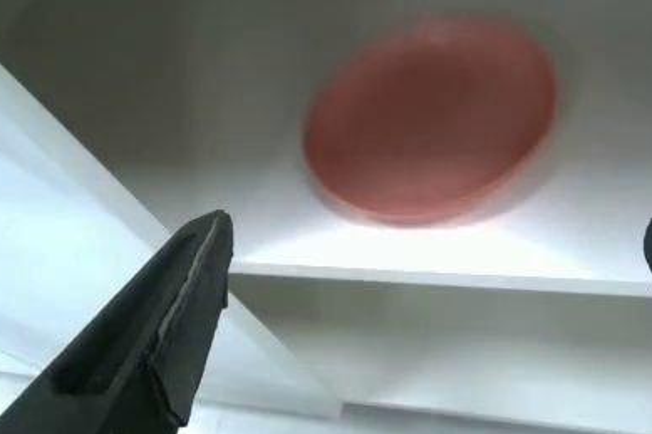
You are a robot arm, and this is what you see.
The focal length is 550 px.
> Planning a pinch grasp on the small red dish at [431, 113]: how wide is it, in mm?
About 170 mm.
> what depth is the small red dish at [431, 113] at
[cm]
About 37.6 cm.
